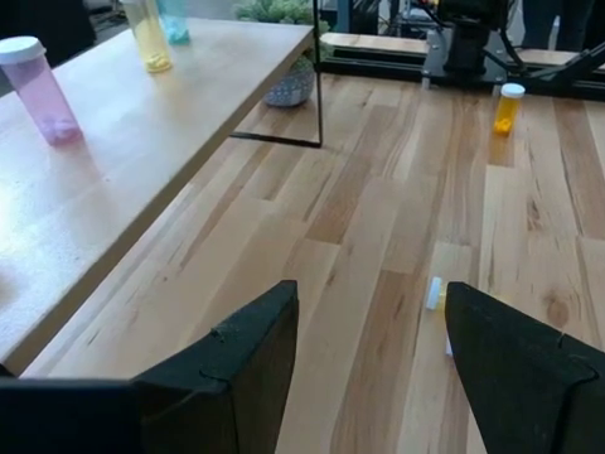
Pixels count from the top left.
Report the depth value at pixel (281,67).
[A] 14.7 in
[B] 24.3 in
A
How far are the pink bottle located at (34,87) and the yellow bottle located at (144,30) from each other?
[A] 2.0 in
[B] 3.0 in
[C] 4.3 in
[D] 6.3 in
C
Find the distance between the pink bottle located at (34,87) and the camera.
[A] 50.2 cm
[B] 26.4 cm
B
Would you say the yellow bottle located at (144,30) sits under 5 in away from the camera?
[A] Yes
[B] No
B
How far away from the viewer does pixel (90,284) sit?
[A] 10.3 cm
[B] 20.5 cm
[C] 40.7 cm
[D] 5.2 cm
B
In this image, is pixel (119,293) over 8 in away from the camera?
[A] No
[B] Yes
B
